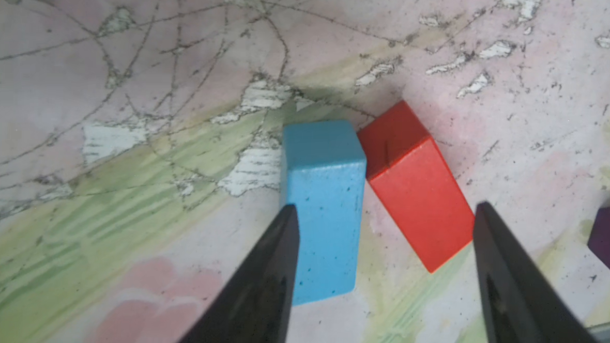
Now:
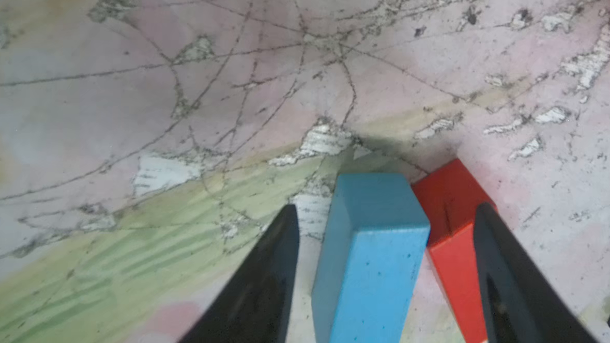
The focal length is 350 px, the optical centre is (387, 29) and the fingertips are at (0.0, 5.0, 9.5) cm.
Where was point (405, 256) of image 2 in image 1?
[344, 190]
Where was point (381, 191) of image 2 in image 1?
[323, 136]
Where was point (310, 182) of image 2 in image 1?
[257, 136]
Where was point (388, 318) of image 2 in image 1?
[339, 249]
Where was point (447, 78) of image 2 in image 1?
[379, 23]
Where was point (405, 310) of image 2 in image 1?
[357, 242]
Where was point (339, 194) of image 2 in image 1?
[284, 144]
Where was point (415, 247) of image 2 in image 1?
[354, 180]
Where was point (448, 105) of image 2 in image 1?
[385, 50]
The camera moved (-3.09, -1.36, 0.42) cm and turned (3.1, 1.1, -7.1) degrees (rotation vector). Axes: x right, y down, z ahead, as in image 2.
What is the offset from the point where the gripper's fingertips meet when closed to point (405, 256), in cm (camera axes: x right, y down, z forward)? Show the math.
Same point in image 1: (344, 190)
Lens distortion: small
Without the rotation = (344, 190) rotated by (-3.1, -1.1, 7.1) degrees = (315, 207)
Shift in x = 315 - 405 = -90 px
Pixels from centre = 315 - 387 = -72 px
Depth = (focal length * move right - pixels from centre * move ahead) / shift = (350 * (-3.09) - (-72) * 0.42) / (-90) = (-1081.5 - (-30.24)) / (-90) = -1051.26 / (-90) = 11.7 cm
Right of the camera: about 0.6 cm
Down from the camera: about 7.2 cm
From the fingertips = (right, down, depth) - fingertips = (0.6, 7.2, 11.7) - (0.0, 5.0, 9.5) = (0.6, 2.2, 2.2) cm
Is that point where the fingertips would close? no
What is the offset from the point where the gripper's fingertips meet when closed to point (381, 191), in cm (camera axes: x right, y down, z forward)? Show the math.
Same point in image 1: (323, 136)
Lens distortion: small
Without the rotation = (323, 136) rotated by (-3.1, -1.1, 7.1) degrees = (301, 148)
Shift in x = 301 - 381 = -80 px
Pixels from centre = 301 - 387 = -86 px
Depth = (focal length * move right - pixels from centre * move ahead) / shift = (350 * (-3.09) - (-86) * 0.42) / (-80) = (-1081.5 - (-36.12)) / (-80) = -1045.38 / (-80) = 13.1 cm
Right of the camera: about -0.2 cm
Down from the camera: about 5.7 cm
From the fingertips = (right, down, depth) - fingertips = (-0.2, 5.7, 13.1) - (0.0, 5.0, 9.5) = (-0.2, 0.7, 3.6) cm
Is that point where the fingertips would close? no
